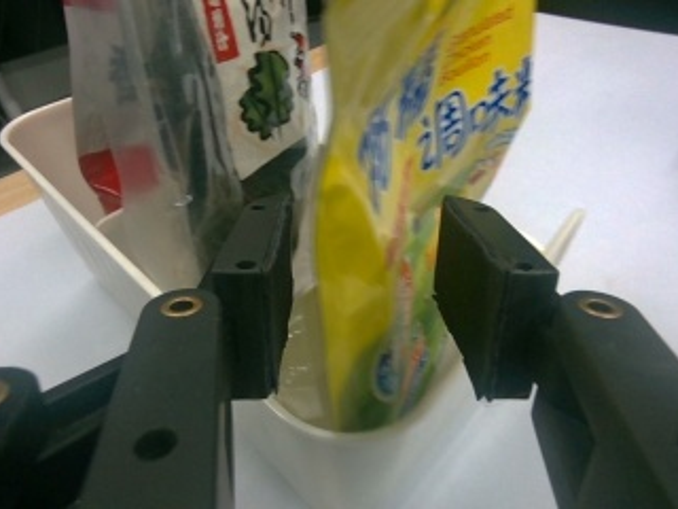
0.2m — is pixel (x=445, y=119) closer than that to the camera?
Yes
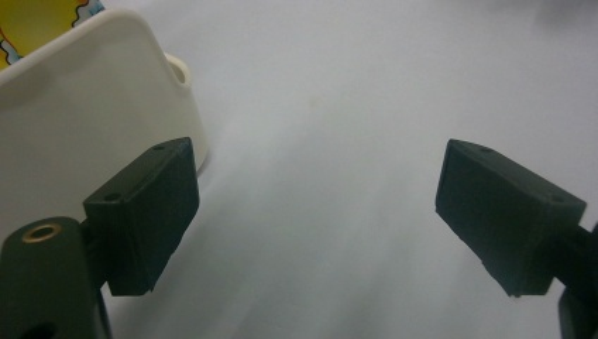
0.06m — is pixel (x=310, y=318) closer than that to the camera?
No
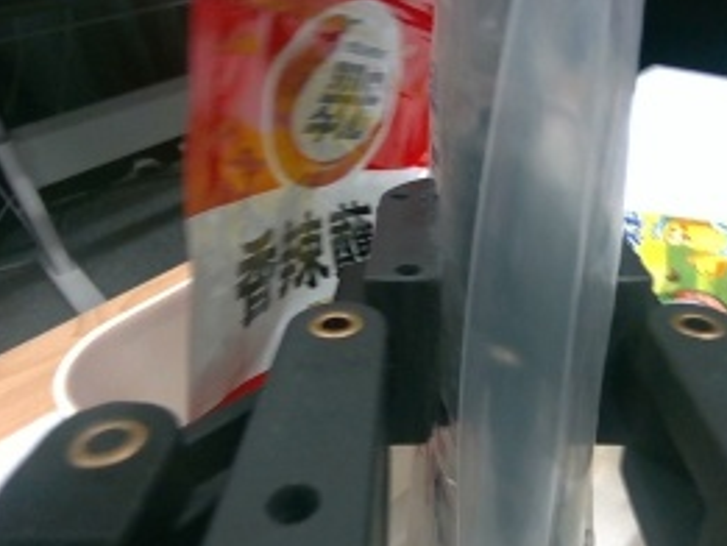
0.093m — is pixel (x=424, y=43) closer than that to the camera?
No
